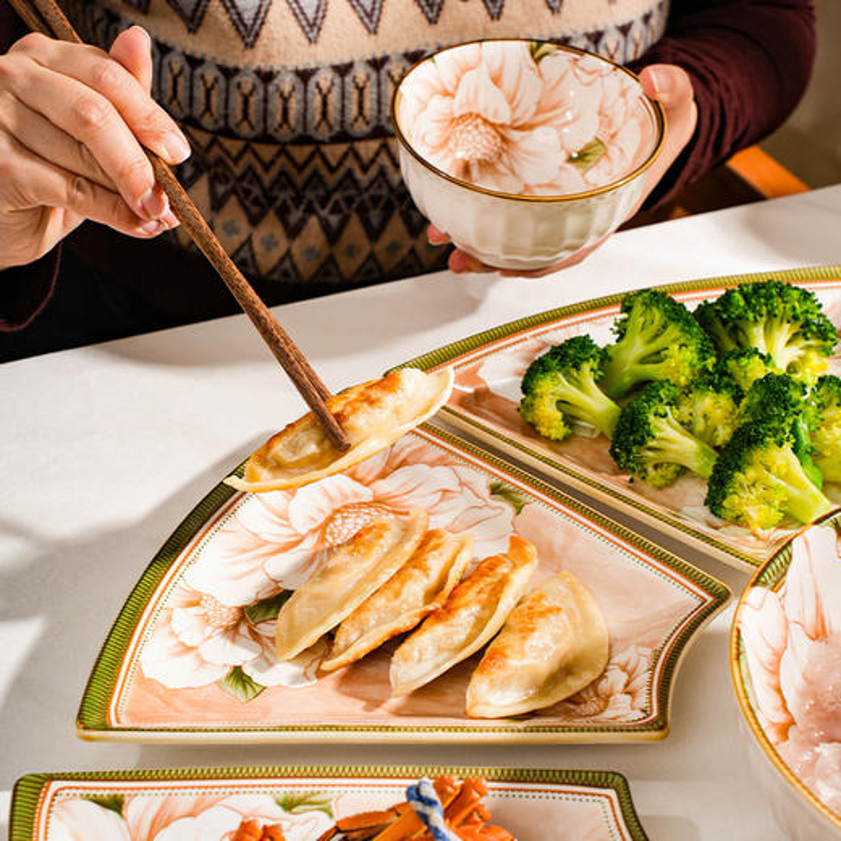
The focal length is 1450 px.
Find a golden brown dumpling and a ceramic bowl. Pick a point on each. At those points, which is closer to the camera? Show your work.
Golden brown dumpling: at (358, 422), depth ≈ 53.8 cm
Ceramic bowl: at (524, 149), depth ≈ 68.3 cm
Comparison: 53.8 < 68.3
Closer: golden brown dumpling
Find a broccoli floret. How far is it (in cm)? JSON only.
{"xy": [772, 325], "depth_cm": 60.8}
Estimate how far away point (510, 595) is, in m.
0.522
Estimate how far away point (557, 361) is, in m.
0.600
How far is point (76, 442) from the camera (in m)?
0.613
